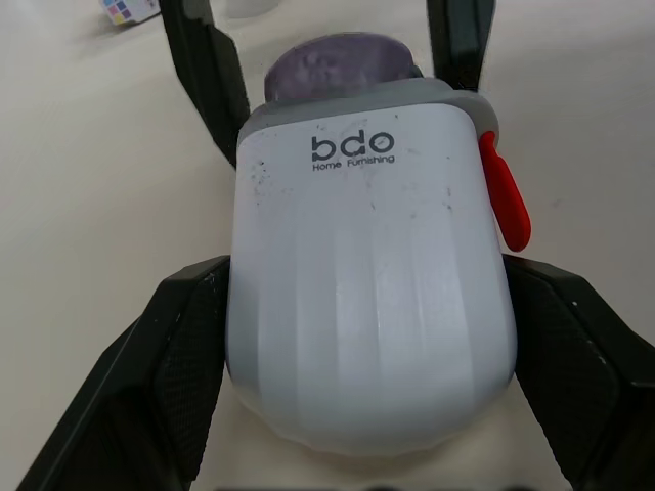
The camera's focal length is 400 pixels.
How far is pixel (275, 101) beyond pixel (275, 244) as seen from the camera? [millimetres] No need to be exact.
24 millimetres
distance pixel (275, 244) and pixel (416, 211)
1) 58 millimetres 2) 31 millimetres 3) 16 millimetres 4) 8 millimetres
2
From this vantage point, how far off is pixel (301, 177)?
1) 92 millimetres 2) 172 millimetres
1
